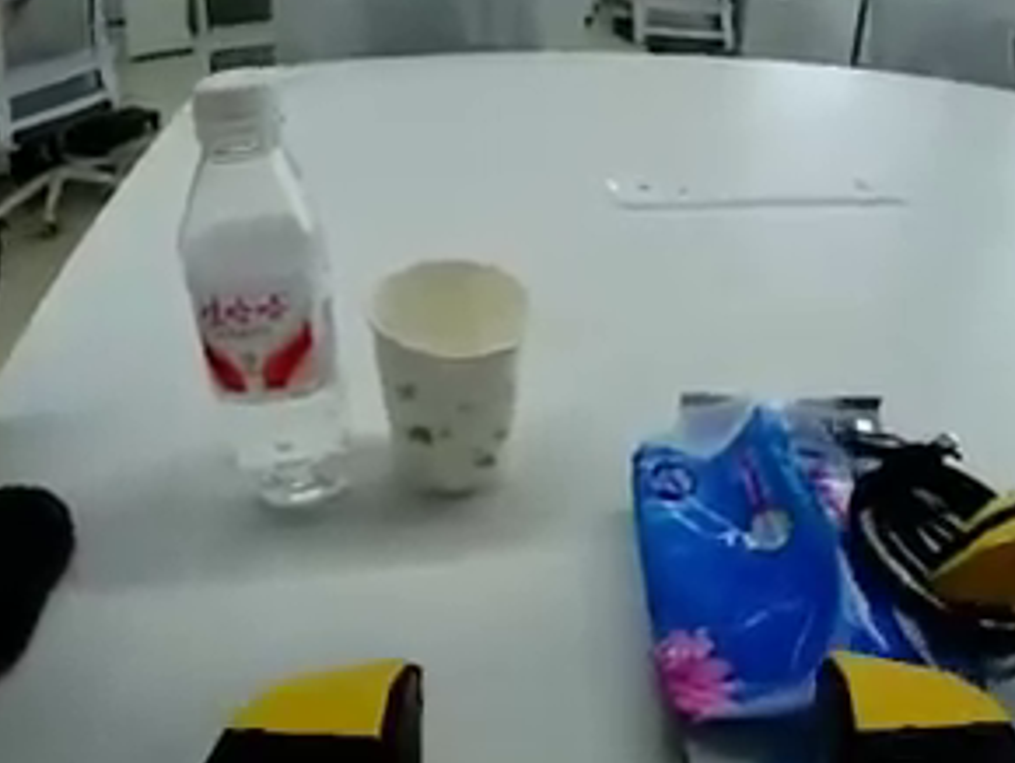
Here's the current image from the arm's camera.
1. What is the longest measurement of the paper cup at (446, 316)?
9.7 centimeters
2. the paper cup at (446, 316) broader than 7 centimeters
Reply YES or NO.
NO
3. Quick one: depth of the paper cup at (446, 316)?
31.0 centimeters
